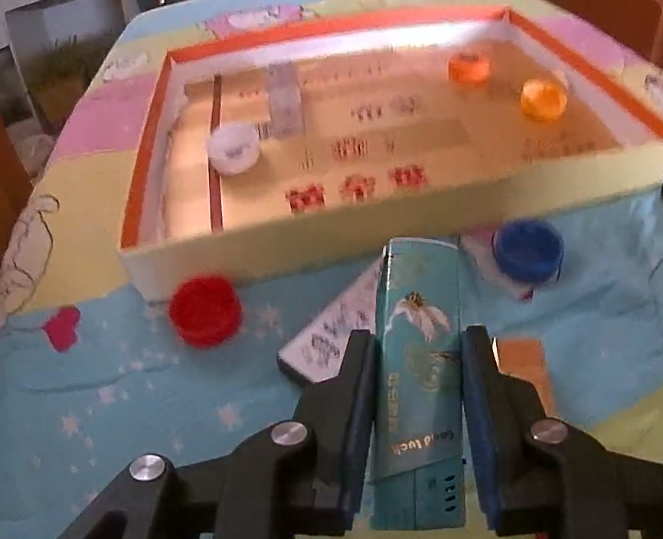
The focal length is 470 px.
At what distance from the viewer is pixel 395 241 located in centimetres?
13.3

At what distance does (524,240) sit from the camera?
0.196 metres

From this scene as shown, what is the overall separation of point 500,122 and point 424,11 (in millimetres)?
147

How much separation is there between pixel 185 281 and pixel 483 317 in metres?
0.125

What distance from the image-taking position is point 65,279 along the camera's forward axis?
21.4 centimetres

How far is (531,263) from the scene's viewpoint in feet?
0.622

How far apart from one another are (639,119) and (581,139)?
0.042m

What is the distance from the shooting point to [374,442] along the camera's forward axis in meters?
0.107

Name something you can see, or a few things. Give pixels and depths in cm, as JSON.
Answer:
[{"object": "shallow cardboard tray", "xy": [393, 222], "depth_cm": 19.8}, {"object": "teal box", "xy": [422, 375], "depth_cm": 11.2}, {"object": "red cap", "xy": [204, 311], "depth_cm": 19.0}, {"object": "silver box", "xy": [285, 99], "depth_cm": 26.6}, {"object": "white cap", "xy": [235, 149], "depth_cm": 24.8}, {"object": "blue cap", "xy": [527, 249], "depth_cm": 19.4}]

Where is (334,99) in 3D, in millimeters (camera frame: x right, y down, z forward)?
(0, -111, 297)

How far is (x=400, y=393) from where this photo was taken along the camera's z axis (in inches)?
4.32

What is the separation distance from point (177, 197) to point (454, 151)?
156 mm

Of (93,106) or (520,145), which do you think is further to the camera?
(93,106)

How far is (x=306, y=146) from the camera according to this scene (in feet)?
0.864

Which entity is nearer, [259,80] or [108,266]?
[108,266]

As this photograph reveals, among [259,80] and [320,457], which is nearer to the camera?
[320,457]

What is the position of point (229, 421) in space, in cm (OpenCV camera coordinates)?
(-3.9, 5.5, 16.4)

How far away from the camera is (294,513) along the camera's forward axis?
0.238 ft
